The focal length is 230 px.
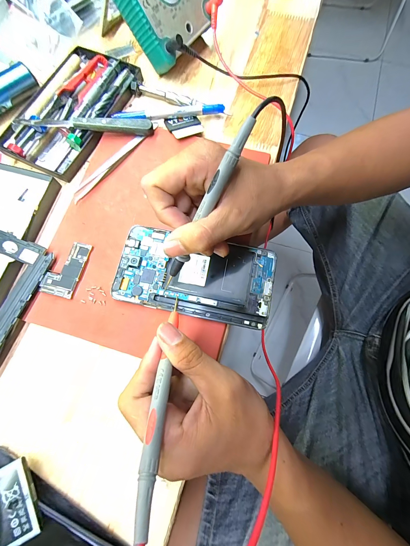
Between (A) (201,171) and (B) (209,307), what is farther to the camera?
(B) (209,307)

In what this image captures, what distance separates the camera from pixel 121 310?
0.221m

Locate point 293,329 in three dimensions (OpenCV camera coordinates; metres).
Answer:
(0.362, 0.232, 0.949)

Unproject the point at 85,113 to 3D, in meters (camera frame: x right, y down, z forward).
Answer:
(-0.142, -0.189, 0.277)

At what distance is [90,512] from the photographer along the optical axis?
0.186 metres

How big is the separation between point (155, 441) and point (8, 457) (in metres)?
0.170

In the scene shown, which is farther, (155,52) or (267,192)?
(155,52)

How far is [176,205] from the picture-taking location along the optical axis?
0.185 metres

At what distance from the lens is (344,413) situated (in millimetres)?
333

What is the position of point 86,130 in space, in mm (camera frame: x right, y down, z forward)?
(-135, -162, 265)

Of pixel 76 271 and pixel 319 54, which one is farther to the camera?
pixel 319 54

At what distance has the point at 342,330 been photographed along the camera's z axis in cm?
40.5

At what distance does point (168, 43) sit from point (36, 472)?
448 mm

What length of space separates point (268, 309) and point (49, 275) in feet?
0.698

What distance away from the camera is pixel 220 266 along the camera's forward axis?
229 mm

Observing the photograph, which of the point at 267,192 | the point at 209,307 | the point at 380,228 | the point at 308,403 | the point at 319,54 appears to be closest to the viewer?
the point at 267,192

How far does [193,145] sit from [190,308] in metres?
0.133

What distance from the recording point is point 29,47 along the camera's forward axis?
300 mm

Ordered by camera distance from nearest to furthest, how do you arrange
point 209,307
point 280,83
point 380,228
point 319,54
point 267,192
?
point 267,192 < point 209,307 < point 280,83 < point 380,228 < point 319,54

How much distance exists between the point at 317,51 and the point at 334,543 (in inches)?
79.04

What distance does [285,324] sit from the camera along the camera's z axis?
3.117 ft

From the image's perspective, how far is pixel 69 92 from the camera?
28.0 cm

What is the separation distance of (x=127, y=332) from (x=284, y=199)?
7.18 inches
